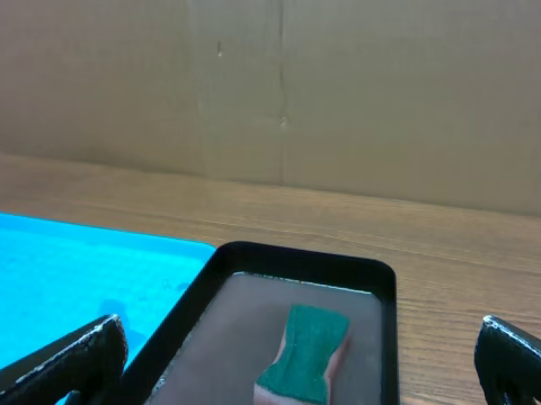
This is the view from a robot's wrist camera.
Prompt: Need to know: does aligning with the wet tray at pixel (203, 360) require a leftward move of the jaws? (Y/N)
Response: Y.

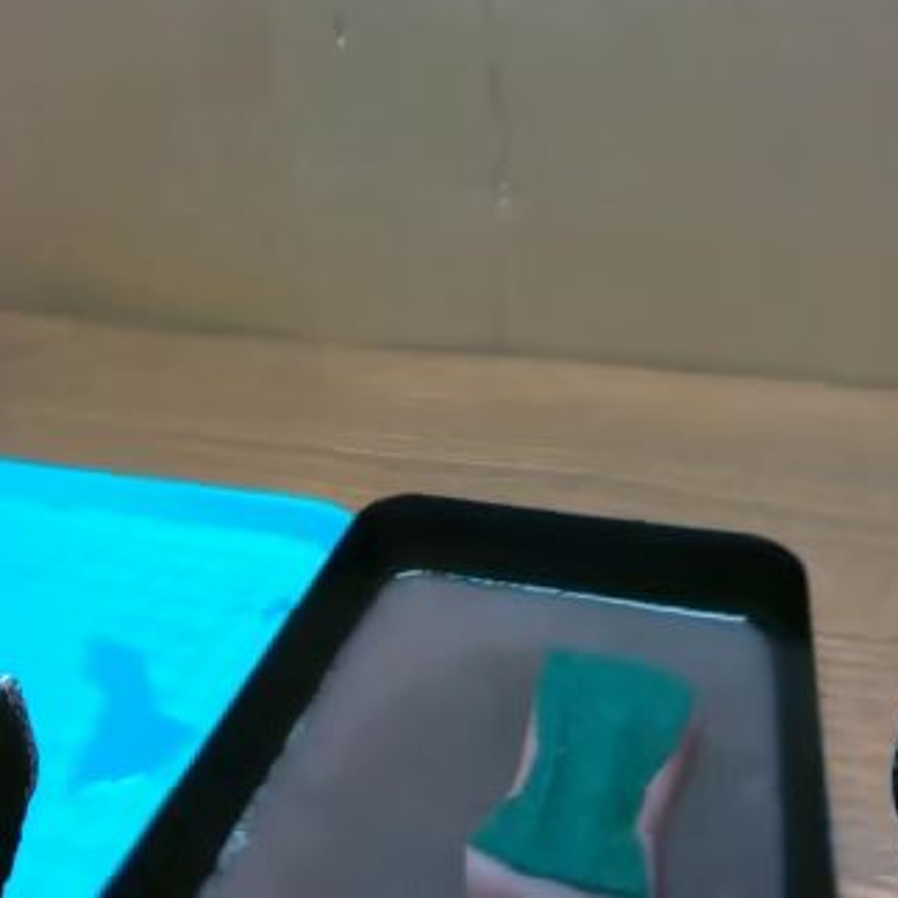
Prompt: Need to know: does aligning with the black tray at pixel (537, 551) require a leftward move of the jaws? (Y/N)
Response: N.

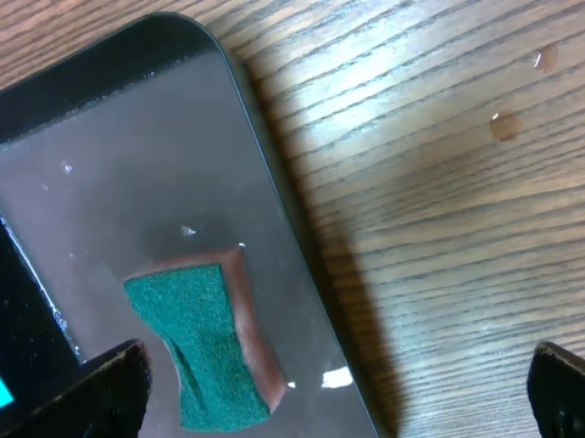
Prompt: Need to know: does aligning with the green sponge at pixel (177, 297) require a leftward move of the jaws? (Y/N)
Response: Y.

